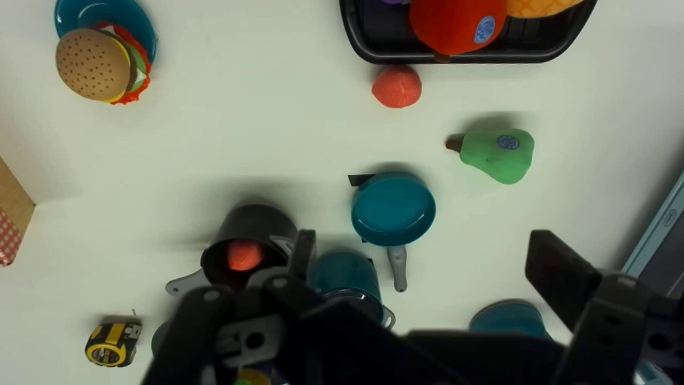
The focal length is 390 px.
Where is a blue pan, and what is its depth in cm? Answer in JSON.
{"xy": [394, 209], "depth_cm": 54.4}
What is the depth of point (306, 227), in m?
0.564
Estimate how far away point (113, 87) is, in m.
0.385
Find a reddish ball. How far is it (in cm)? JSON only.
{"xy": [245, 255], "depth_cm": 51.6}
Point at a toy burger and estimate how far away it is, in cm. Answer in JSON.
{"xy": [93, 64], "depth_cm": 37.2}
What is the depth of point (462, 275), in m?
0.625
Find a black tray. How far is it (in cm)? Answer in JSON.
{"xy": [529, 56], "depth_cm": 42.0}
